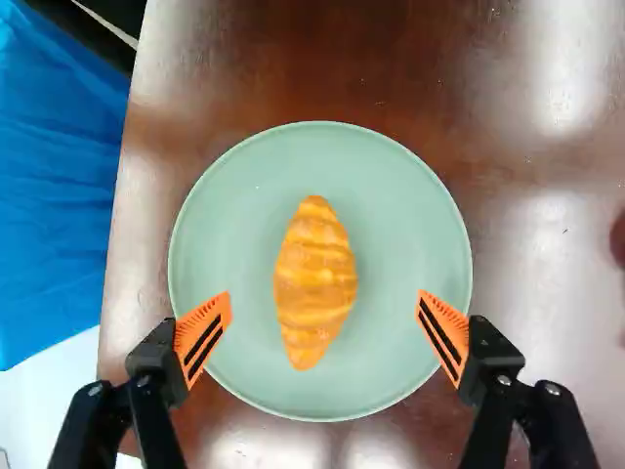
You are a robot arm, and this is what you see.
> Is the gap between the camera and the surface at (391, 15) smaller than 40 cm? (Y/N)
Y
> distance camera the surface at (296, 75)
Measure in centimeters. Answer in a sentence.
The surface at (296, 75) appears at a camera distance of 20.3 cm.
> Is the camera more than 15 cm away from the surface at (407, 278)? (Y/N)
Y
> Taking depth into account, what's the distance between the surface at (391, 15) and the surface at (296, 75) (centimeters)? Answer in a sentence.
The estimated distance from the surface at (296, 75) to the surface at (391, 15) is 9.6 cm.
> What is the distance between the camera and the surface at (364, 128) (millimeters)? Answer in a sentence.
In this image, the depth of the surface at (364, 128) is roughly 189 mm.
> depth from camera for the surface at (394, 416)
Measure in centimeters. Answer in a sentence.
The range from the camera to the surface at (394, 416) is 22.2 cm.
